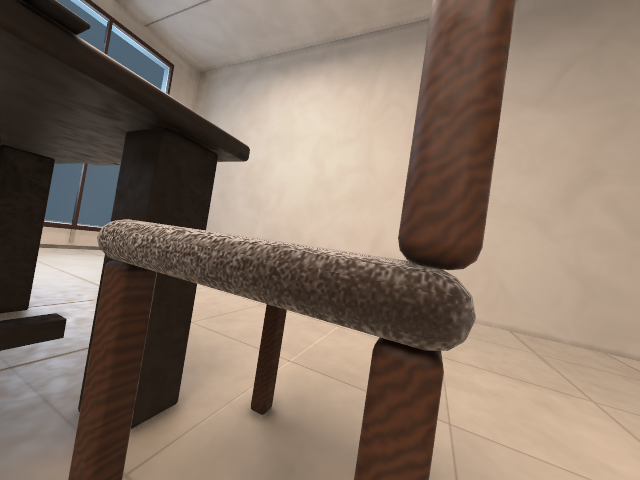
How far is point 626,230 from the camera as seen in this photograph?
190.6 cm

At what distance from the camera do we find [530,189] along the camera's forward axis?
217.6 cm

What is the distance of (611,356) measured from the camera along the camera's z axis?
6.011 feet

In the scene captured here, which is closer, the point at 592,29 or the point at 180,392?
the point at 180,392

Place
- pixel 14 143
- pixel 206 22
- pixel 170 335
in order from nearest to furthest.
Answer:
pixel 170 335 → pixel 14 143 → pixel 206 22

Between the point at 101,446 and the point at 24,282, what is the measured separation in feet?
4.244

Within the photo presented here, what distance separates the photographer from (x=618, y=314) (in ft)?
6.183

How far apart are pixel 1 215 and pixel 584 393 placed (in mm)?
2687

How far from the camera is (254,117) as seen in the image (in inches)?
141.43

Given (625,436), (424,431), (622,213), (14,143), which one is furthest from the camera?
(622,213)

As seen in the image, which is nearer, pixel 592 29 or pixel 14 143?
pixel 14 143

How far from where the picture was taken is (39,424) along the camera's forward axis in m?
0.548

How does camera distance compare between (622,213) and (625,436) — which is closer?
(625,436)

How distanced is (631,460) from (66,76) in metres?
1.676

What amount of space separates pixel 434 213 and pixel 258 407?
747mm

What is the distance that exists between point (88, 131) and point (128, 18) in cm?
408.8

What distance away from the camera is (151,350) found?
58.5 centimetres

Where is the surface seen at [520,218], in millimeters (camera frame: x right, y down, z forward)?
(1808, -194, 2188)

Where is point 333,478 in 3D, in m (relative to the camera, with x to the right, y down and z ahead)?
(0.029, 0.517, 0.526)

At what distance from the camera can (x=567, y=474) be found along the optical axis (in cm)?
63.5

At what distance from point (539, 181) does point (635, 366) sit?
1490 millimetres

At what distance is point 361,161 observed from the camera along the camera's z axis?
285.1 centimetres

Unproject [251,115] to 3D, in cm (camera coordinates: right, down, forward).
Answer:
(-102.2, -185.8, 362.0)
